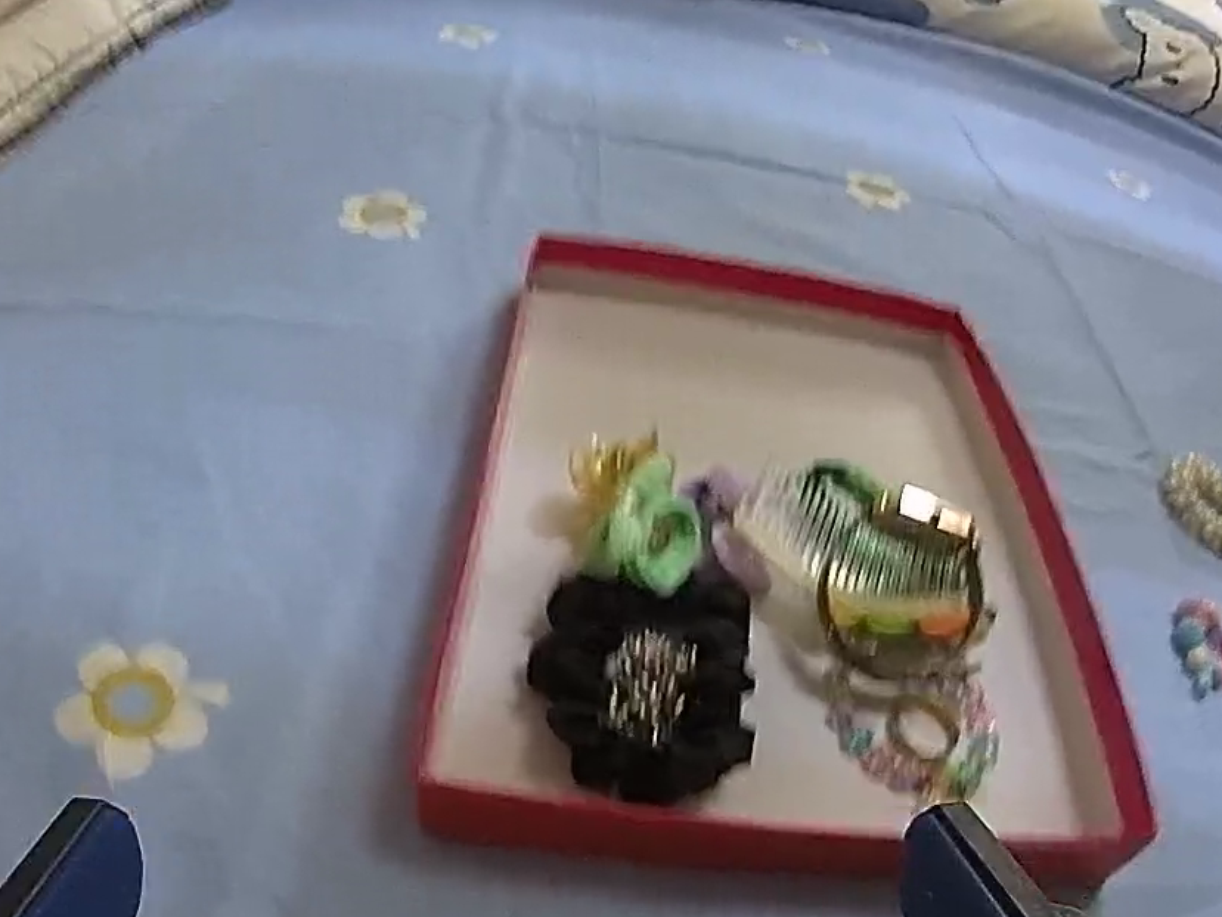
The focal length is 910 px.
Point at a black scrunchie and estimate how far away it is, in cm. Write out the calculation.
Position in the image: (639, 681)
Endpoints: (539, 691), (752, 686)
Span in pixels = sqrt((752 - 539)^2 + (691 - 686)^2) = 213 px
Actual span ≈ 5.9 cm
Distance from the camera = focal length * actual span / span in pixels = 910 * 5.9 / 213 = 25.2 cm
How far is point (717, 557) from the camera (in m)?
0.29
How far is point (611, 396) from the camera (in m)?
0.36
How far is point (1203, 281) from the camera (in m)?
0.53
